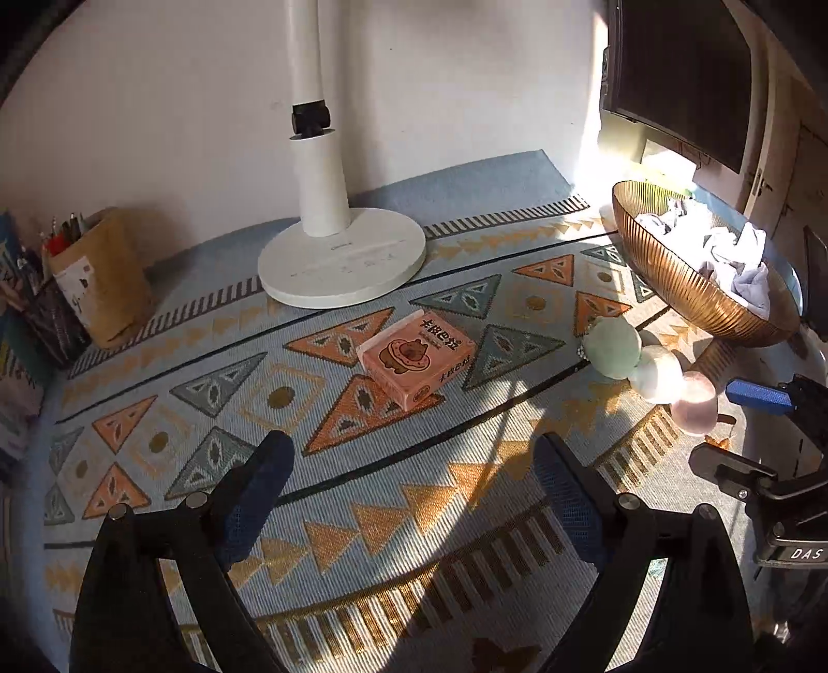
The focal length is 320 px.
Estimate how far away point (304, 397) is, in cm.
18.6
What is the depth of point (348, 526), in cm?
13.5
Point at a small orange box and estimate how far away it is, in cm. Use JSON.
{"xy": [415, 356], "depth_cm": 18.0}
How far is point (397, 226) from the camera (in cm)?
29.2
